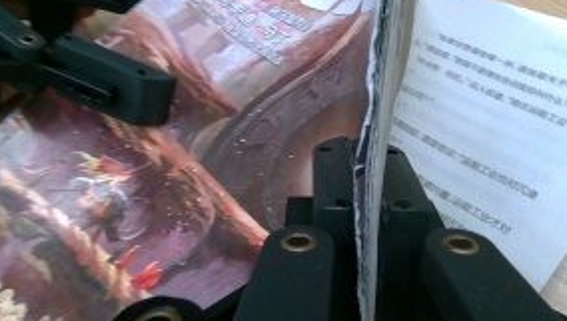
the loose sheet at 538,112 observed depth	0.146 m.
Euclidean the loose sheet at 538,112–the point at 452,68	0.036 m.
viewer distance to the point at 206,156	0.173 m.
the point at 14,144 depth from viewpoint	0.193 m.
spatial distance the point at 206,156 to the point at 14,144	0.086 m.
the point at 162,34 ↔ the point at 392,316 distance	0.157 m.
